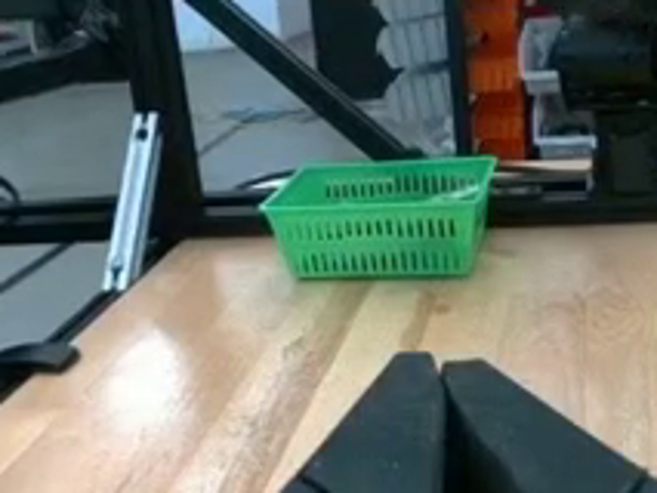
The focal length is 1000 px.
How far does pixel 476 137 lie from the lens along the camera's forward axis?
244.4 centimetres

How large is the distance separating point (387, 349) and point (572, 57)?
0.27 meters

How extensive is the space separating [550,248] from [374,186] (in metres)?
0.14

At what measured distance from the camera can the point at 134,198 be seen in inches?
29.86

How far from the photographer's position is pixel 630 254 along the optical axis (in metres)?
0.67

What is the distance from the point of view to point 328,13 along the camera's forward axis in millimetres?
3801

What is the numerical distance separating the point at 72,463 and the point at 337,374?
5.89 inches

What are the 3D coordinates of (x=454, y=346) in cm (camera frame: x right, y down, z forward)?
(7.2, 5.7, 57.6)

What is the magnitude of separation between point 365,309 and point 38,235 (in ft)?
1.09

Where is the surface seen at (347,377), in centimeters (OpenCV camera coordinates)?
(1.0, 7.2, 55.5)

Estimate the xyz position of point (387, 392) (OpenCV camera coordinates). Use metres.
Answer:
(0.006, 0.014, 0.096)

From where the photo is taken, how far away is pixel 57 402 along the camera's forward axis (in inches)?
22.41

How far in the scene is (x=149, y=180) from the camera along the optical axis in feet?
2.53

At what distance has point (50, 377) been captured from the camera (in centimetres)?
60.2

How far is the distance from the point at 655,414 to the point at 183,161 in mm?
456

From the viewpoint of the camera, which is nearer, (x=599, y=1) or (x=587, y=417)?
(x=587, y=417)

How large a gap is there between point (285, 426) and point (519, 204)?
317mm

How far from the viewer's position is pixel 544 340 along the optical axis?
0.57 metres

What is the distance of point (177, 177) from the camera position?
0.81 metres
